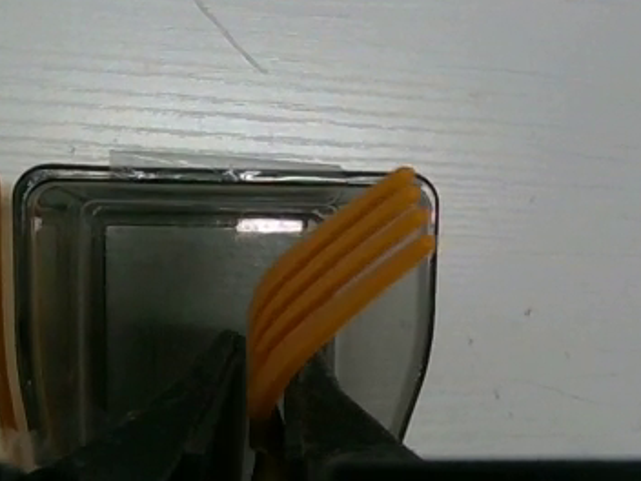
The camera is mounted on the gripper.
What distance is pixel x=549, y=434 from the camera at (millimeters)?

222 millimeters

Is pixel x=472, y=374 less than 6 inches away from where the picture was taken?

no

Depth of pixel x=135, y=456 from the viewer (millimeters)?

81 millimeters

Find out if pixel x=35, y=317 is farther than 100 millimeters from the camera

yes

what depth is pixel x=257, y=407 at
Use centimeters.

12.5 centimeters

